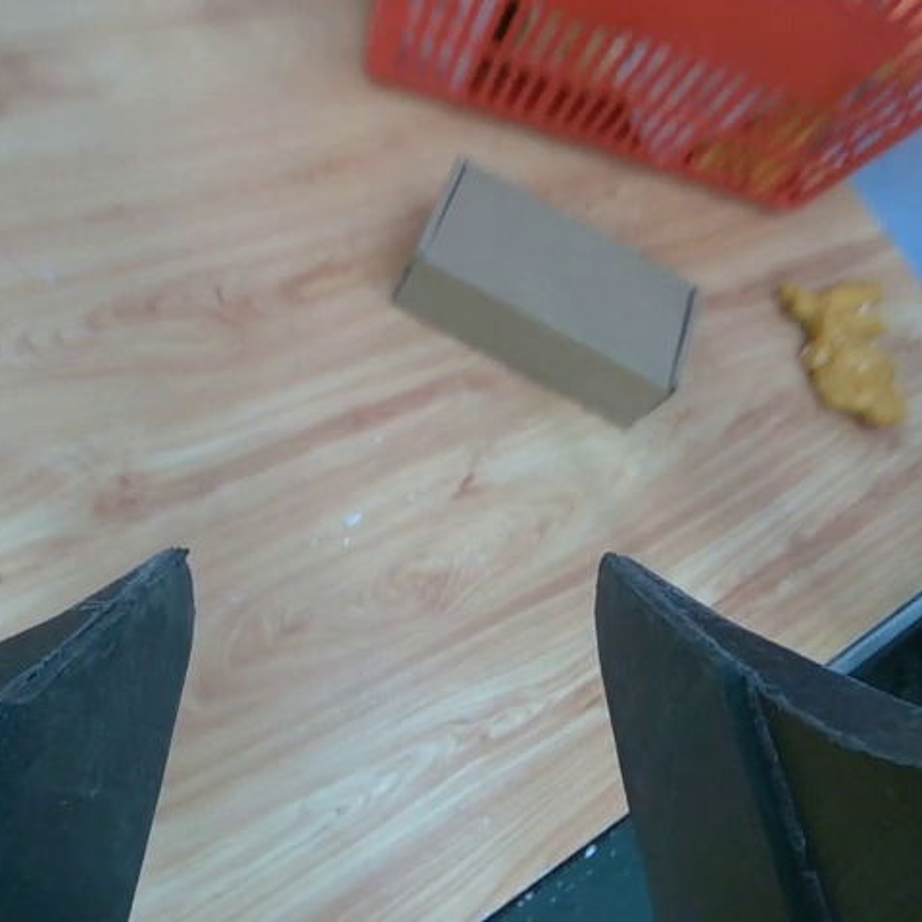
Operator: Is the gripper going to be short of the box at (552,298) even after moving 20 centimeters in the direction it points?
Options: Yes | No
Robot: Yes
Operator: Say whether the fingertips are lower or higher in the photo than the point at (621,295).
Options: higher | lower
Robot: lower
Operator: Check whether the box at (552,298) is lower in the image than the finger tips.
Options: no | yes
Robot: no
